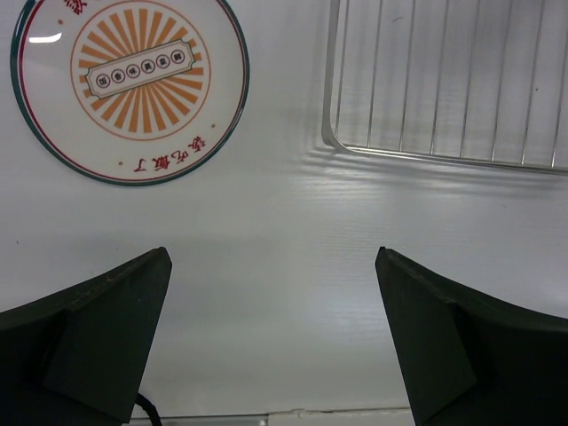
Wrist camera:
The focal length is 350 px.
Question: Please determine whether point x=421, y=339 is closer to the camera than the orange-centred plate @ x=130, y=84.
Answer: yes

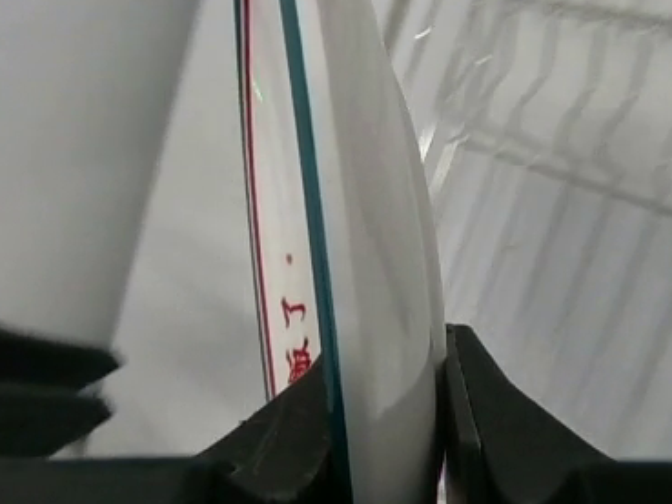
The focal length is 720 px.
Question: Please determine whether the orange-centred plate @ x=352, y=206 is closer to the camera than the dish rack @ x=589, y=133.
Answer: yes

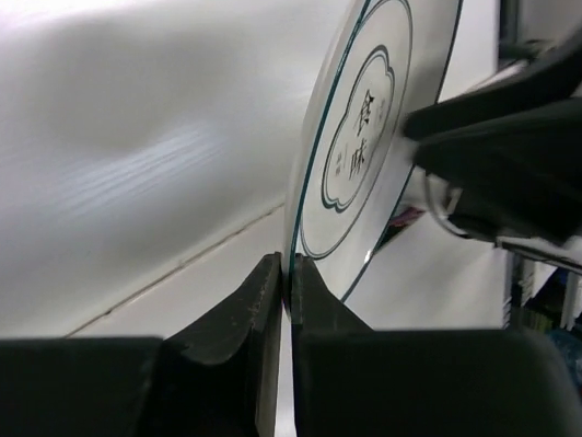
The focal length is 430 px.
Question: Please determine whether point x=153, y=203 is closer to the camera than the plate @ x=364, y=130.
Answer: no

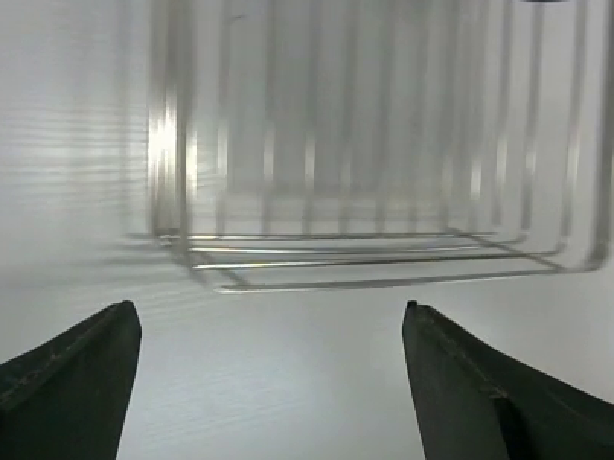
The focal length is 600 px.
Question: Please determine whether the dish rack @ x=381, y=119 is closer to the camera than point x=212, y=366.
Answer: no

